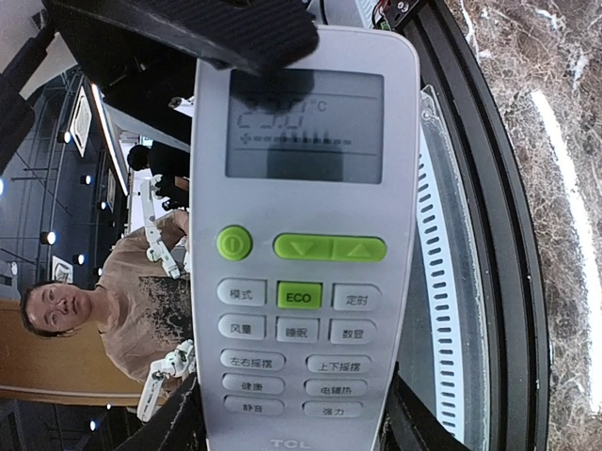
How long would a straight line from pixel <266, 266> to pixel <111, 418> be (millimetres)? Return JSON. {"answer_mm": 5874}
Assess if pixel <100, 78> is at a larger distance from the camera than pixel <111, 418>. Return JSON. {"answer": false}
I need to know if pixel <334, 47> is closer than 130 millimeters to the camera. Return JSON. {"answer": true}
For my depth test, please say which of pixel <65, 149> and pixel <40, 112> is the farther object. Return JSON. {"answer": "pixel <65, 149>"}
Camera distance of pixel <229, 372> (millimetres)? Return JSON. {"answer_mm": 79}
What's the distance to pixel <266, 266> from the camera position (millimetres)? Return JSON. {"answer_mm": 74}
For the log: distance between pixel <100, 78> and pixel <334, 47> (millimetres)? Return JSON. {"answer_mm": 89}
